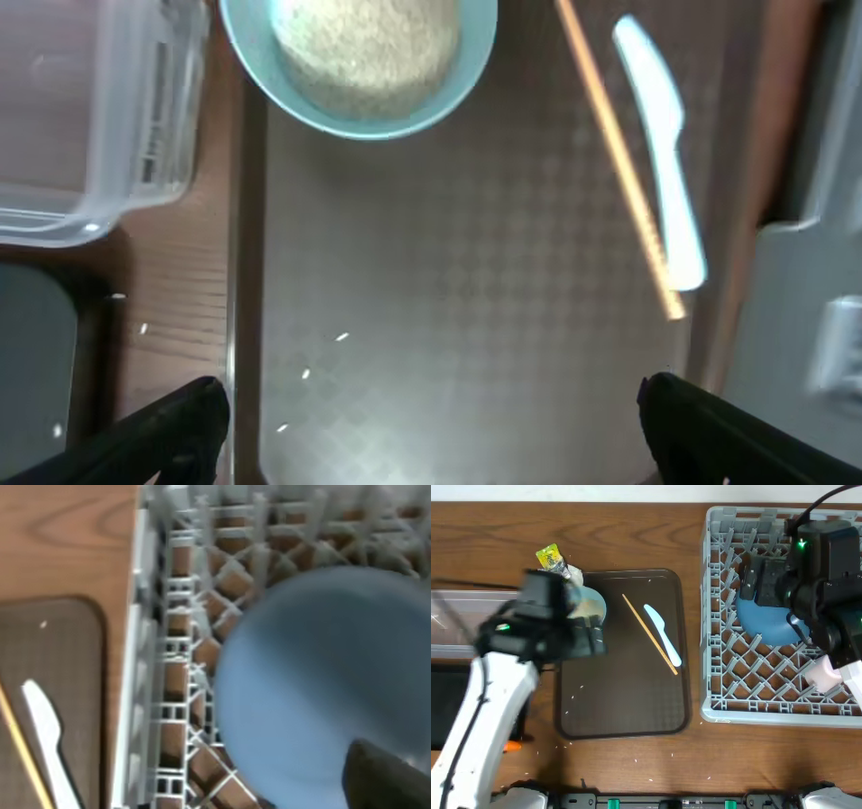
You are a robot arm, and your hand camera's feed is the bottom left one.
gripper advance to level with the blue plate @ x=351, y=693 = 0.140 m
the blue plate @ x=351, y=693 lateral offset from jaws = 0.118 m to the right
